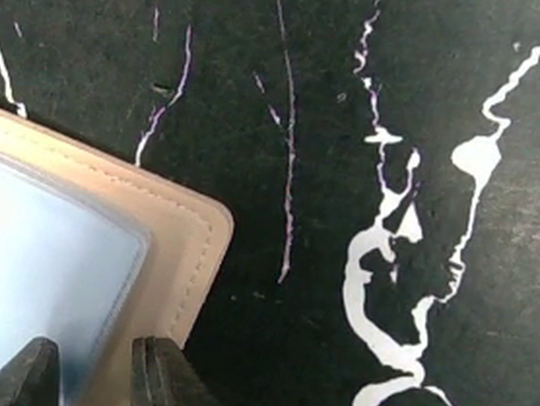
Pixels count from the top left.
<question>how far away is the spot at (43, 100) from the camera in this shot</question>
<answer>0.138 meters</answer>
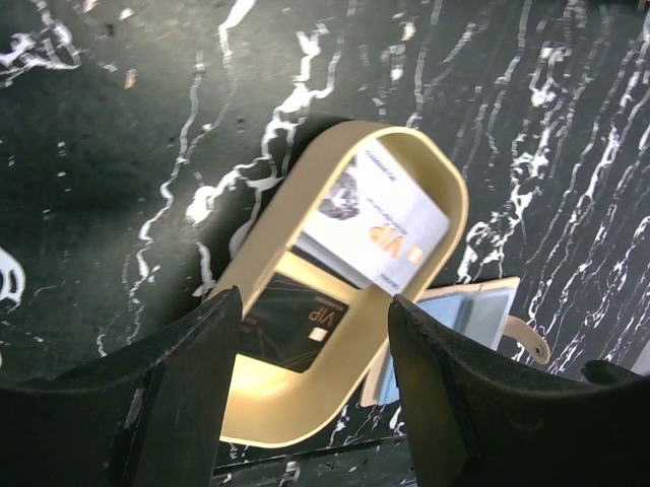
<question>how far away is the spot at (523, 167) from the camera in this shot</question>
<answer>0.311 meters</answer>
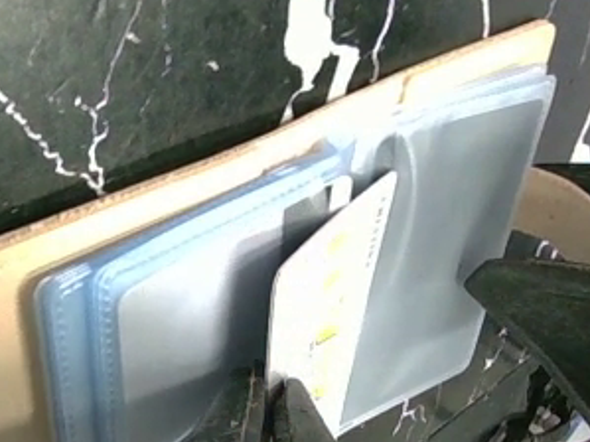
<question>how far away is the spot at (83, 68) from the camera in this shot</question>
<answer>0.105 meters</answer>
